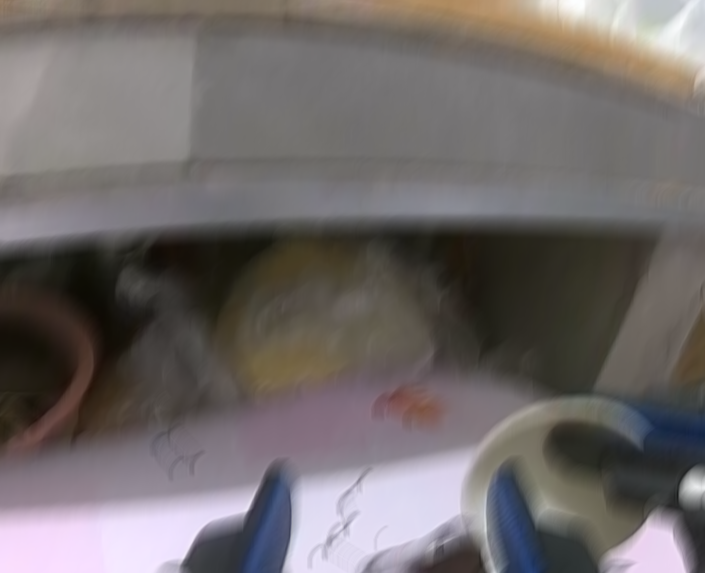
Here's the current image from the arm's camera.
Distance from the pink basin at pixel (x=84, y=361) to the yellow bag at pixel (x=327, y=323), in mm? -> About 237 mm
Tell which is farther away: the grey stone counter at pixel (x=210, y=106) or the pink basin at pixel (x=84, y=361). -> The pink basin
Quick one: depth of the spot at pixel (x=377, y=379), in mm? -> About 469 mm
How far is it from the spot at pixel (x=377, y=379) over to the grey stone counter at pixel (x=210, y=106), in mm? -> About 317 mm
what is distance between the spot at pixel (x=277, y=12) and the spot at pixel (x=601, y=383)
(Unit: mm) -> About 462 mm
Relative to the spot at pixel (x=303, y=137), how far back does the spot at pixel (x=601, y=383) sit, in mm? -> About 285 mm
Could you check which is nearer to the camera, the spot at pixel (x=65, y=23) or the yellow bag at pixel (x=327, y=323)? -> The spot at pixel (x=65, y=23)
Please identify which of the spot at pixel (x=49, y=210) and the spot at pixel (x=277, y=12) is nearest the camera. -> The spot at pixel (x=277, y=12)
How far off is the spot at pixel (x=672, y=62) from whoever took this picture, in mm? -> About 291 mm
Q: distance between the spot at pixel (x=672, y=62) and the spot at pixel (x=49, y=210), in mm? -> About 361 mm
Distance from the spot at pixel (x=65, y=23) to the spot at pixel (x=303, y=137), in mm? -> About 106 mm
